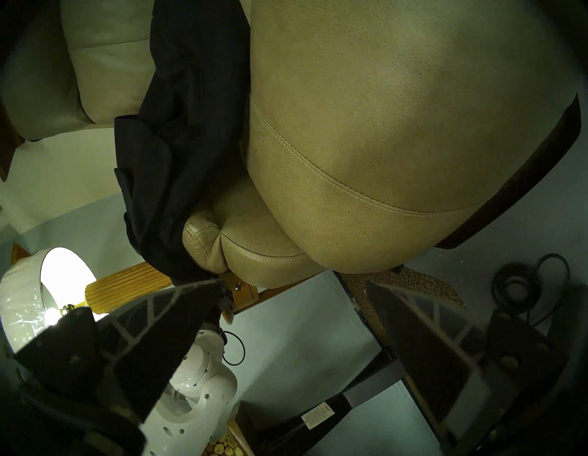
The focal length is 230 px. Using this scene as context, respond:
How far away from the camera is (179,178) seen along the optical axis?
28.4cm

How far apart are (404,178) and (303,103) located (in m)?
0.101

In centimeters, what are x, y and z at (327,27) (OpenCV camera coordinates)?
(2.3, -12.4, 12.4)

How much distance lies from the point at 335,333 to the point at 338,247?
39.59 inches

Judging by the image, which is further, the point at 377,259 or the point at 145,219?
the point at 145,219

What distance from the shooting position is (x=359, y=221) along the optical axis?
0.736 ft

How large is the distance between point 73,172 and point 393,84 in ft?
5.318

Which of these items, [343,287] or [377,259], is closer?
[377,259]

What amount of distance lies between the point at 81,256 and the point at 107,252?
168 millimetres

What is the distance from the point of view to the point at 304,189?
0.788 ft

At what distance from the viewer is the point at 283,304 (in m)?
1.150

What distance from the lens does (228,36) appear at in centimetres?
21.6

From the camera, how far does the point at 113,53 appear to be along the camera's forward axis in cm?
36.4

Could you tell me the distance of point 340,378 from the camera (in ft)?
3.246

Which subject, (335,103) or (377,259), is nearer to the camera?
(335,103)

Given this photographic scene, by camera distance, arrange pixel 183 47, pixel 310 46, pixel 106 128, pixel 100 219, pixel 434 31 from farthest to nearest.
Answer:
1. pixel 100 219
2. pixel 106 128
3. pixel 183 47
4. pixel 310 46
5. pixel 434 31

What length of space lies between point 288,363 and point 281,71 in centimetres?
114.0

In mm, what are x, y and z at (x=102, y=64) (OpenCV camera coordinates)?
(-416, -351, 379)

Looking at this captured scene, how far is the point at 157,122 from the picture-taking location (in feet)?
1.106

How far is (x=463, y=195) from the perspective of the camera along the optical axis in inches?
7.13

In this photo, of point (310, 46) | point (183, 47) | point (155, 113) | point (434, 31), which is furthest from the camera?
point (155, 113)

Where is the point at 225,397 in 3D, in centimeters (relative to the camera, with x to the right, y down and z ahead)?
(-10.2, 27.2, 31.4)

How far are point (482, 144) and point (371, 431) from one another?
1.323m
